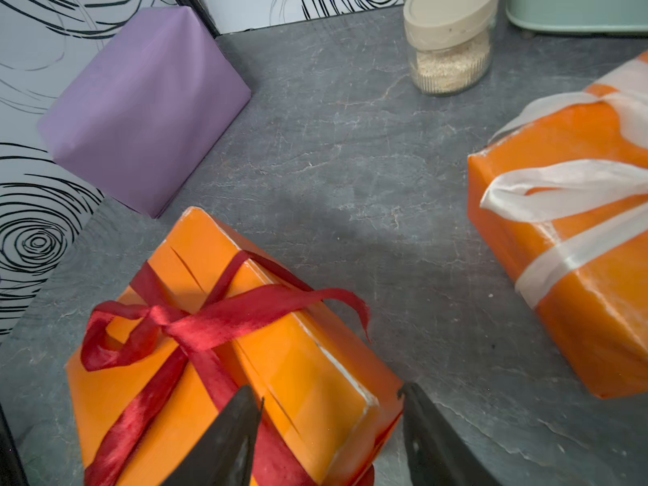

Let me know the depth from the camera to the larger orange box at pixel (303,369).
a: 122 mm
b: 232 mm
a: 122 mm
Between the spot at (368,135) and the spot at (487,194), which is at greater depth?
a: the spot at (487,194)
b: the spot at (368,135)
b: the spot at (368,135)
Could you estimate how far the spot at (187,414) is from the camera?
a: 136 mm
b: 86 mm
a: 136 mm
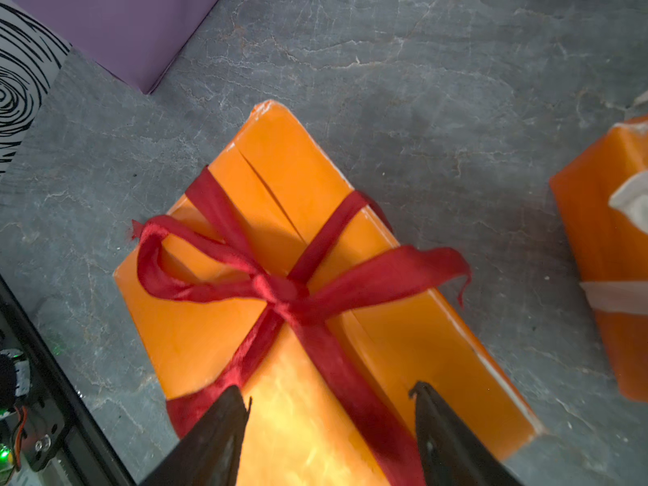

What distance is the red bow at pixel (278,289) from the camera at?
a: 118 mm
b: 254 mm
a: 118 mm
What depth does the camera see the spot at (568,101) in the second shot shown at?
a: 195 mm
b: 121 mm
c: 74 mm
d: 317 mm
a: 195 mm
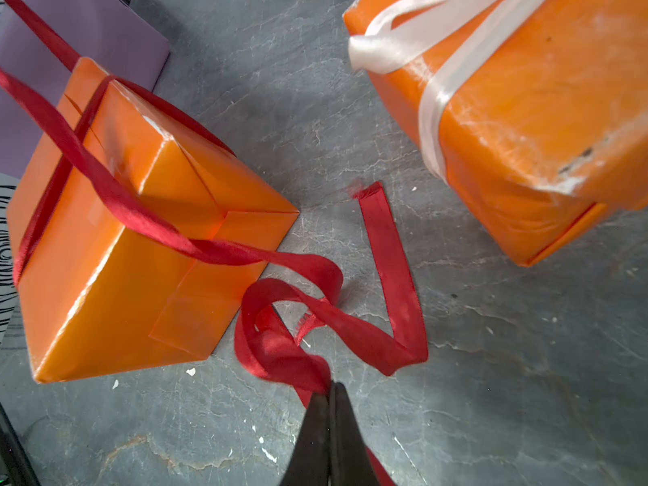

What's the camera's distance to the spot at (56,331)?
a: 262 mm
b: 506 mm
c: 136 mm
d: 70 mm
c: 136 mm
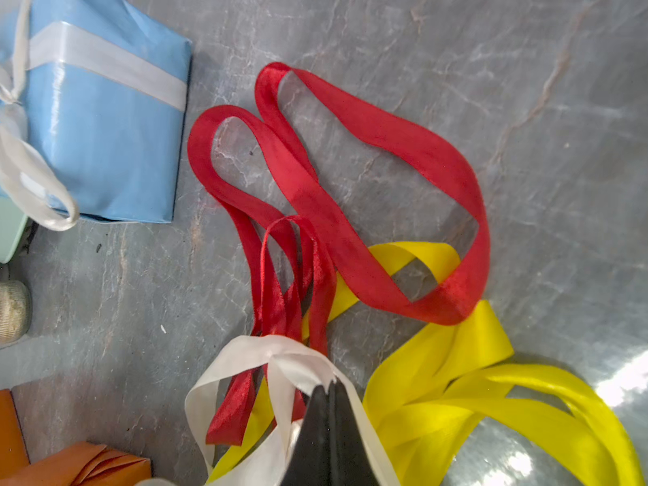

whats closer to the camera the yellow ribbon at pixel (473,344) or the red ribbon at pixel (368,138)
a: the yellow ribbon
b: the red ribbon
a: the yellow ribbon
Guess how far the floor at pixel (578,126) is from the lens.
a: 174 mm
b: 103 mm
b: 103 mm
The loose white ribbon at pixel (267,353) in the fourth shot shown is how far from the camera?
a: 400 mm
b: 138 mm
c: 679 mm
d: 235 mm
b: 138 mm
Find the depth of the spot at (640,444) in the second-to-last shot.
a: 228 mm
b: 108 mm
b: 108 mm
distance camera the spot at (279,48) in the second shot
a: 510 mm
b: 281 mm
b: 281 mm
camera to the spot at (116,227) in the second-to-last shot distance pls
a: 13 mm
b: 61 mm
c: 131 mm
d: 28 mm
c: 131 mm
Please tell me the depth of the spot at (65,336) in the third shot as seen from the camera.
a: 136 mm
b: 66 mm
a: 136 mm
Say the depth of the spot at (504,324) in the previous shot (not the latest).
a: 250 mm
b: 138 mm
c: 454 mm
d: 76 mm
b: 138 mm
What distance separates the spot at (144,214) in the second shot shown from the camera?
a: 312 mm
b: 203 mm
a: 312 mm
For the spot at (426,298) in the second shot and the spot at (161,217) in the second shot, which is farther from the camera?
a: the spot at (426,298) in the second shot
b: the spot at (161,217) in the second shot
b: the spot at (161,217) in the second shot
